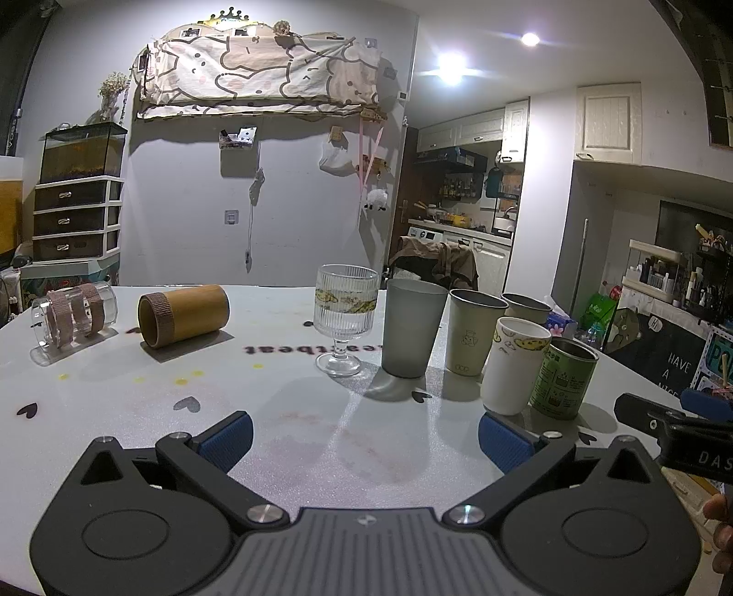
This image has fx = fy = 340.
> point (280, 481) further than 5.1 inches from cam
yes
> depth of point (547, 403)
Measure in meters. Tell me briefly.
Measured from the camera, point (547, 403) is 0.37 meters away.
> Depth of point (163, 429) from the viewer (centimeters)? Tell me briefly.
The depth of point (163, 429) is 26 centimeters.
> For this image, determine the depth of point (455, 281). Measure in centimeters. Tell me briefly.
Point (455, 281) appears at a camera distance of 155 centimeters.
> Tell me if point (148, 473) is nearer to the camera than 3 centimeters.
no
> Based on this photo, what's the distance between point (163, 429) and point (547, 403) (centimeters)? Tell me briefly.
Straight-line distance, point (163, 429) to point (547, 403): 41 centimeters.
